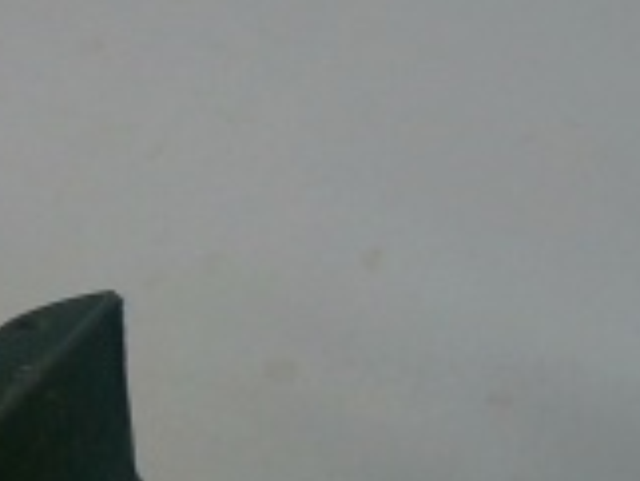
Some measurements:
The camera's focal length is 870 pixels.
How much distance separates the camera from point 288,1?
13.3 inches
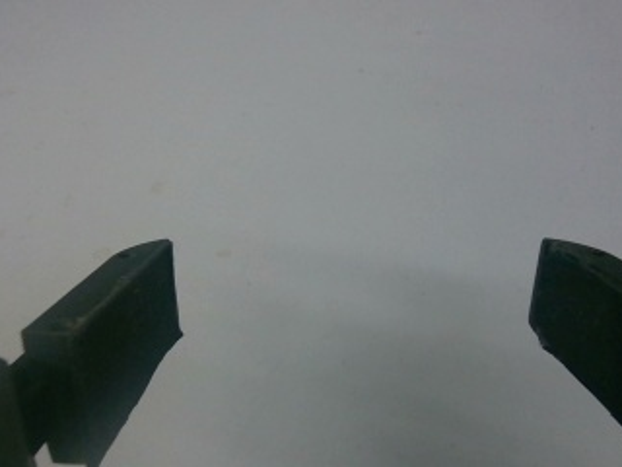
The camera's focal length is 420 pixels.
How much distance separates the camera from point 354,368?
6.1 inches
